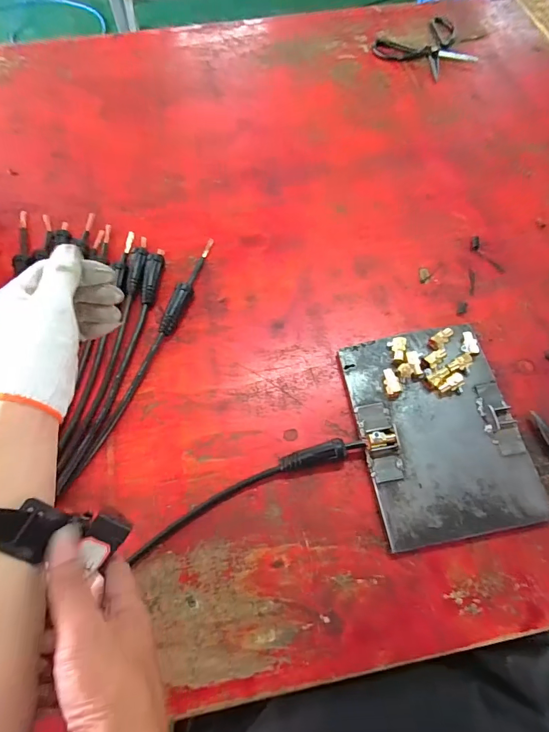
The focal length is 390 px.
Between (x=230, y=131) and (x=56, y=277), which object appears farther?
(x=230, y=131)

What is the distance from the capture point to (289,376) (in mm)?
532

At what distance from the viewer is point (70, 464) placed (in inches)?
18.77

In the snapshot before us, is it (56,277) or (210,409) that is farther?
(210,409)

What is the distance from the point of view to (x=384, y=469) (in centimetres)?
46.4

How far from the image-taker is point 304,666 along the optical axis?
40.3cm

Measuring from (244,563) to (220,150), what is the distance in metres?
0.666

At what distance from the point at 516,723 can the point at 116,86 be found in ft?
3.688

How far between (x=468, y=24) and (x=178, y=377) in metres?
1.043

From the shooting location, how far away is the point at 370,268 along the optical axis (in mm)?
604

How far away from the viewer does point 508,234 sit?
632mm

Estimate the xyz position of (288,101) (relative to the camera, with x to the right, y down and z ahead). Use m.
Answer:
(0.027, -0.521, 0.773)

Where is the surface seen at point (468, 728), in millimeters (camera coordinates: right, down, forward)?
(192, 359, 388)

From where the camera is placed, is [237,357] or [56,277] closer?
[56,277]

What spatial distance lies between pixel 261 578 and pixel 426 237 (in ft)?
1.805

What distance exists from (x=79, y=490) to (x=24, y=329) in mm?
251

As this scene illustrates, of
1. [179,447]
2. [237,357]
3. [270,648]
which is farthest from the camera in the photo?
[237,357]

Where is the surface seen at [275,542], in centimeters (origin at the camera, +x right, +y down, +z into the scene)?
(0.1, 20.4, 45.1)

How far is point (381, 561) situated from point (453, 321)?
33.9cm

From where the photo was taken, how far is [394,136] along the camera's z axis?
0.698 metres

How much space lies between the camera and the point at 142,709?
0.212 metres

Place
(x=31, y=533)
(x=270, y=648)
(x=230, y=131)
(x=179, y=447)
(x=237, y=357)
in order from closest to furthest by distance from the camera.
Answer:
(x=31, y=533) → (x=270, y=648) → (x=179, y=447) → (x=237, y=357) → (x=230, y=131)

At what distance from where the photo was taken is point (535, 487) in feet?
1.503
